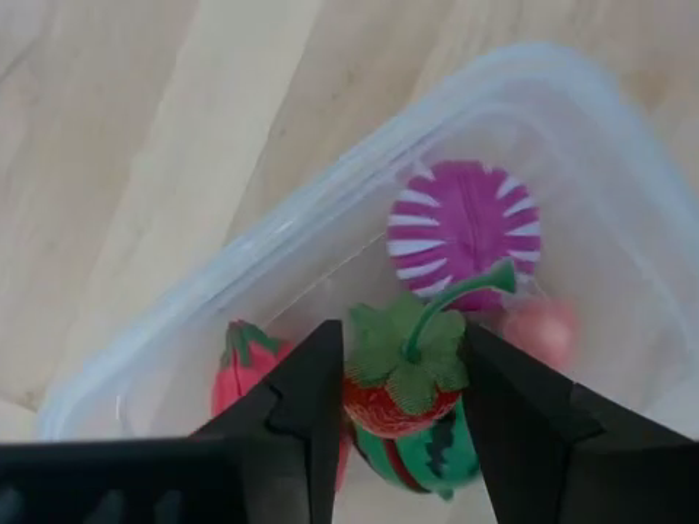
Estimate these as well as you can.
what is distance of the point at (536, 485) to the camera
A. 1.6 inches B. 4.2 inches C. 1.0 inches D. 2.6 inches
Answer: D
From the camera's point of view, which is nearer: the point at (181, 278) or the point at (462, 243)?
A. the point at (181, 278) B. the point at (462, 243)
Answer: B
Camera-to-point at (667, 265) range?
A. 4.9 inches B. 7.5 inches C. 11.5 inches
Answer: B
